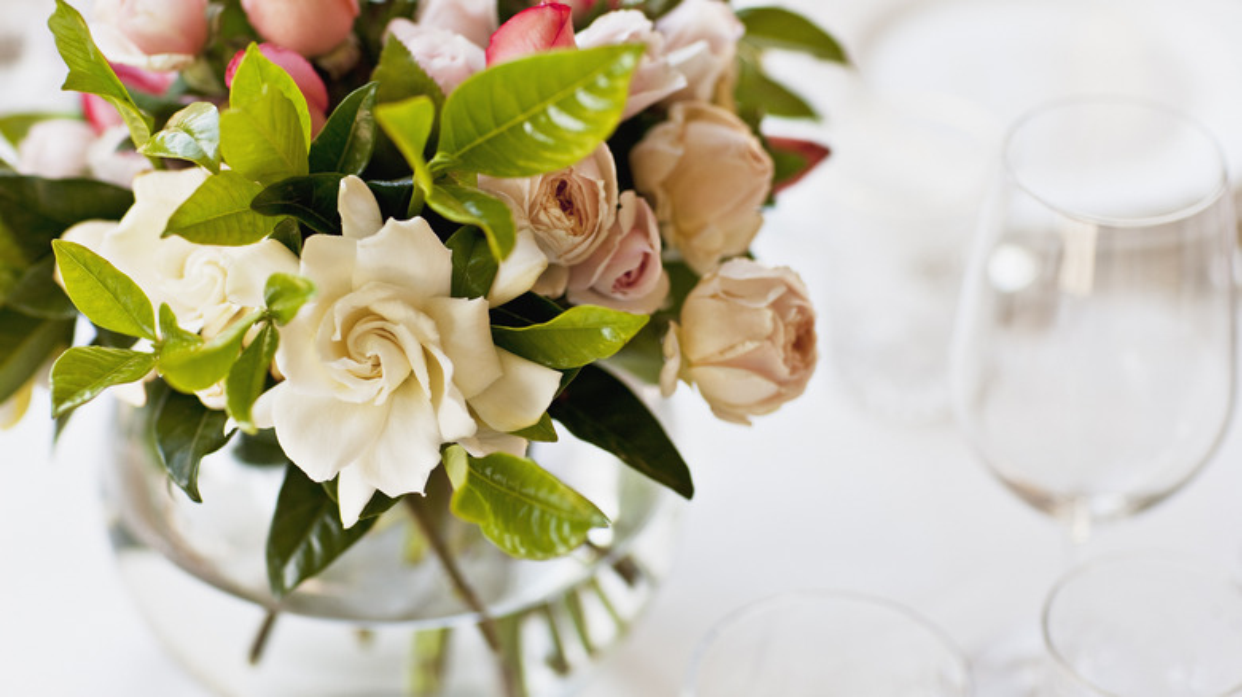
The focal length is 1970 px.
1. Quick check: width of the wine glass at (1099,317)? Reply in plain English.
To fit around the wine glass at (1099,317), the fingers should spread 3.6 inches.
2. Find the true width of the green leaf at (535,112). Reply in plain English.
The green leaf at (535,112) is approximately 1.0 inches in width.
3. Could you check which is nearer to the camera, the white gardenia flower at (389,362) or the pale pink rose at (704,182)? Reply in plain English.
Of the white gardenia flower at (389,362) and the pale pink rose at (704,182), the shallower in depth is the white gardenia flower.
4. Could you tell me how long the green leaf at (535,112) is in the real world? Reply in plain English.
The longest measurement of the green leaf at (535,112) is around 2.1 inches.
